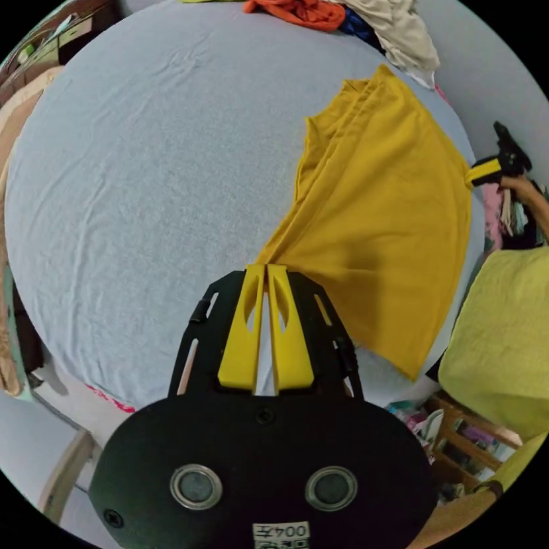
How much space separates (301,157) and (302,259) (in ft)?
0.464

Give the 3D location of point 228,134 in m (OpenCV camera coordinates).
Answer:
(-0.063, -0.195, 0.211)

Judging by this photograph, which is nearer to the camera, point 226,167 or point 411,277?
point 226,167

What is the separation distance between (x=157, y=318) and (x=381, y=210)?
0.365 metres

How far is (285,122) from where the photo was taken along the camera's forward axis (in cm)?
22.6

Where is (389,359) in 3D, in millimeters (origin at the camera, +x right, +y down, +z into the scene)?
(209, 154, 280)

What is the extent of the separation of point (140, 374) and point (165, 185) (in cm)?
27.4

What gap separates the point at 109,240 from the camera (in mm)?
189

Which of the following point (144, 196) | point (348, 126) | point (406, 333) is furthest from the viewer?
point (406, 333)

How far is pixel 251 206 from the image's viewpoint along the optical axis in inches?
8.96

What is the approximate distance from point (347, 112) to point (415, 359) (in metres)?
0.500

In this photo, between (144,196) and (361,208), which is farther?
(361,208)

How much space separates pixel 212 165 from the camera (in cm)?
21.2

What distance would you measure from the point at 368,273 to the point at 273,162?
209 mm

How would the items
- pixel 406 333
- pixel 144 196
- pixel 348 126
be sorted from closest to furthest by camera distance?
1. pixel 144 196
2. pixel 348 126
3. pixel 406 333

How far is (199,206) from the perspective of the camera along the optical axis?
21.4cm

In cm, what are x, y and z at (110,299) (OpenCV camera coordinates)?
(-22.7, 3.6, 19.5)

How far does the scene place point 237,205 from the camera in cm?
22.4

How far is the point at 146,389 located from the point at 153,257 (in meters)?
0.205

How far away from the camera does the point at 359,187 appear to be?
0.817 feet

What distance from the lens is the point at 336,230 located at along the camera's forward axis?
0.245 metres

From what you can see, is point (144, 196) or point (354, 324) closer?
point (144, 196)

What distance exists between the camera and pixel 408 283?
0.282 m
